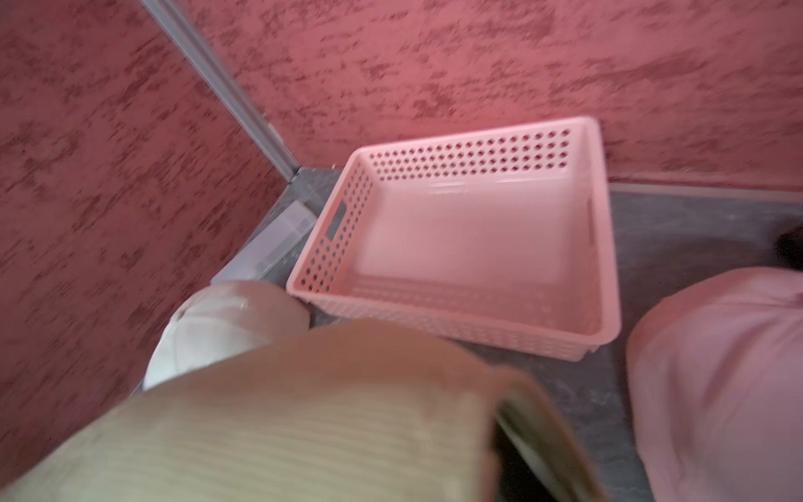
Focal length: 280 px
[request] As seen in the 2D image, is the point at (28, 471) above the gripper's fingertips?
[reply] No
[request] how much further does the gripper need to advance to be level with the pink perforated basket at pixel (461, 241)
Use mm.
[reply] 290 millimeters
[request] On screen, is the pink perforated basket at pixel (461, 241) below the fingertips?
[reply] No
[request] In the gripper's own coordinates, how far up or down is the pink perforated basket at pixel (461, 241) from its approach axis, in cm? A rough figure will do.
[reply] Down by 8 centimeters
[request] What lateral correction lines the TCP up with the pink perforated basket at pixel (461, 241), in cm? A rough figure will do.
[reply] Right by 9 centimeters
